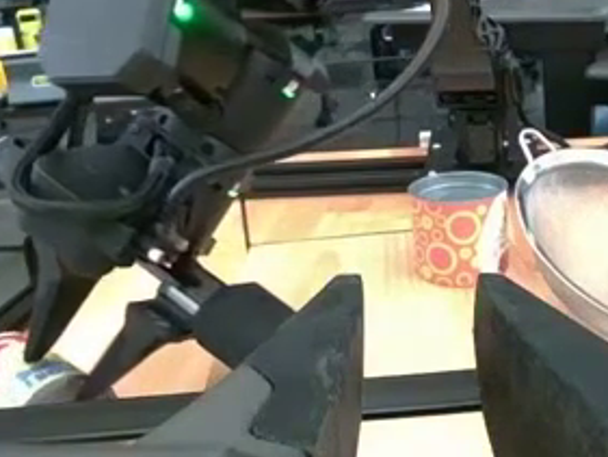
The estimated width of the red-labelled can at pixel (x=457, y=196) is 57 millimetres.
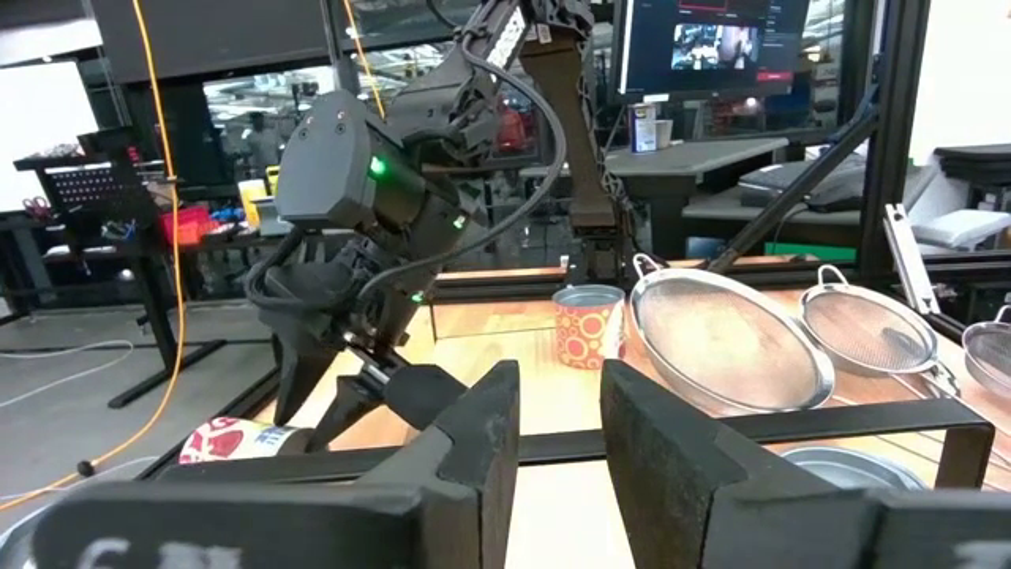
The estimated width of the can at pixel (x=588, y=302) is 57 millimetres.
